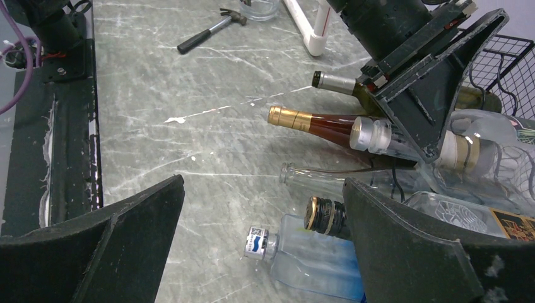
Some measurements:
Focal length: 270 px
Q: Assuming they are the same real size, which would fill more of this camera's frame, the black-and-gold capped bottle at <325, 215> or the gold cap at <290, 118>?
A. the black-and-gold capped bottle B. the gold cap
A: A
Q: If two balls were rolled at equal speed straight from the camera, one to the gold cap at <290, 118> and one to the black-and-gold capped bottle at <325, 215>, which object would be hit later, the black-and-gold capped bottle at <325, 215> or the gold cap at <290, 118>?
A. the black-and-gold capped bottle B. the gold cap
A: B
